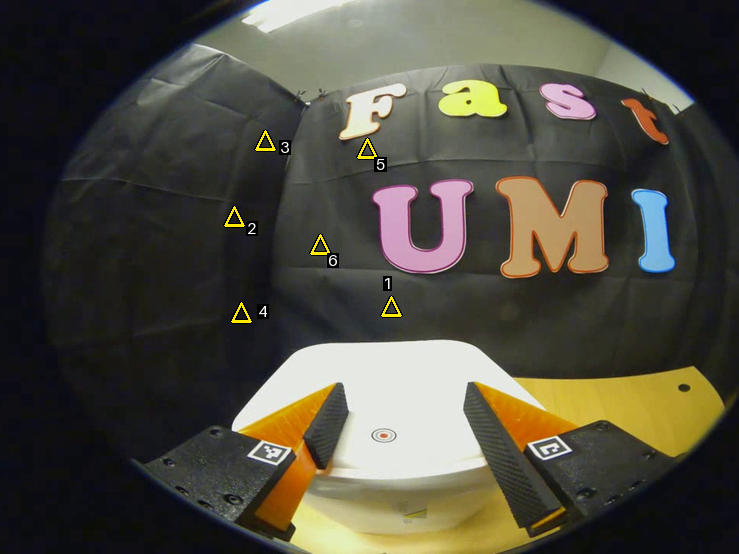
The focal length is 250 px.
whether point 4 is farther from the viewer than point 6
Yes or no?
No

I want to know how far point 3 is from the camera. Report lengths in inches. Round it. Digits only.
27

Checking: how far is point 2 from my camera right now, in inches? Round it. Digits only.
25

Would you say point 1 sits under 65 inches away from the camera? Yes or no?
Yes

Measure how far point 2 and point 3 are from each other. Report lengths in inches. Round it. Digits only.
14

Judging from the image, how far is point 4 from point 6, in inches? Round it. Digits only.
15

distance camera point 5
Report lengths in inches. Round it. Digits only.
29

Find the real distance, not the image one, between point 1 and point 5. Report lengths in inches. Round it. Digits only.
24

